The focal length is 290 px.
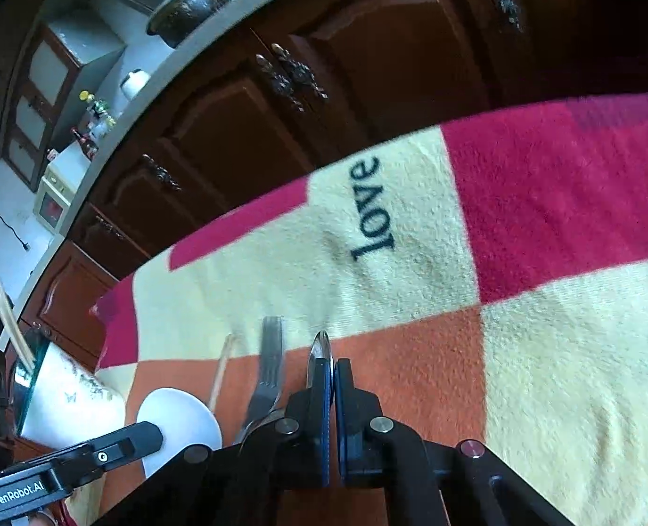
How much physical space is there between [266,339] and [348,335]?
0.06 m

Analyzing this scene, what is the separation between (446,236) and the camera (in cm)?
13.0

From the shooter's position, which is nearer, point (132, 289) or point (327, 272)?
point (327, 272)

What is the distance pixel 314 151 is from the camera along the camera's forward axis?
58.1 cm

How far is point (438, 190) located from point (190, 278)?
0.20 m

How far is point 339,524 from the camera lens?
0.09m

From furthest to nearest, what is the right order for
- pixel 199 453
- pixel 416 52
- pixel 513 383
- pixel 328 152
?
pixel 328 152
pixel 416 52
pixel 513 383
pixel 199 453

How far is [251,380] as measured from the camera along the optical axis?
0.562 ft

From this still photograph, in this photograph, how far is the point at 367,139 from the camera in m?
0.54

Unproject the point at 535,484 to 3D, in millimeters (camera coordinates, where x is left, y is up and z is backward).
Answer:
(-80, -80, -62)

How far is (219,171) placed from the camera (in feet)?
2.13

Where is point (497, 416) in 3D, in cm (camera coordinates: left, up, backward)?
(-7.0, -5.9, -8.9)

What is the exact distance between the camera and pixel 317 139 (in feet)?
1.83

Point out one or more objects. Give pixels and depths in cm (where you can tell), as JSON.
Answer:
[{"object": "white spoon", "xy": [181, 419], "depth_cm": 12.5}, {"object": "small metal spoon", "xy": [319, 343]}, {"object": "chopstick", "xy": [222, 369], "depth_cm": 19.0}, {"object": "fork", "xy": [270, 360], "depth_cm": 17.1}, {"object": "white patterned cup", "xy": [69, 394]}]

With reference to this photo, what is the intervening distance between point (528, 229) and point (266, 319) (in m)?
0.16

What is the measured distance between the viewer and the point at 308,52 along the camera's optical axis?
16.39 inches

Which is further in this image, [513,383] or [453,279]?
[453,279]

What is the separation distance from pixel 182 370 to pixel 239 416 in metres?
0.09
